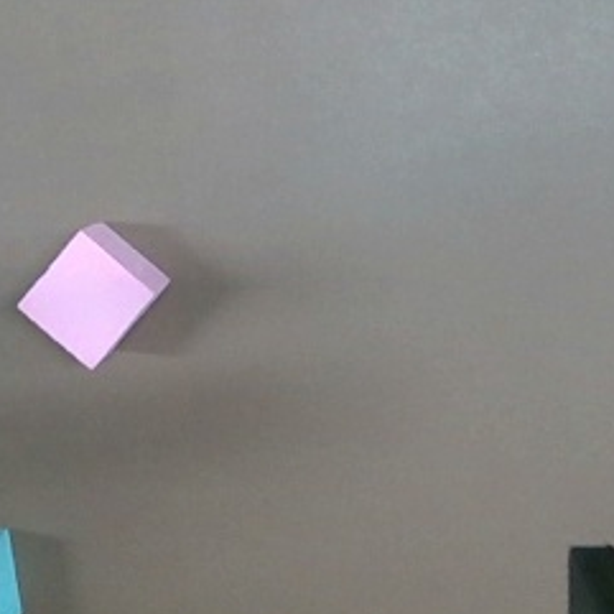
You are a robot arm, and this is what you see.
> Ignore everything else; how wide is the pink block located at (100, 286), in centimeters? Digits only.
7.1
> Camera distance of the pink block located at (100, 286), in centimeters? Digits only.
58.5
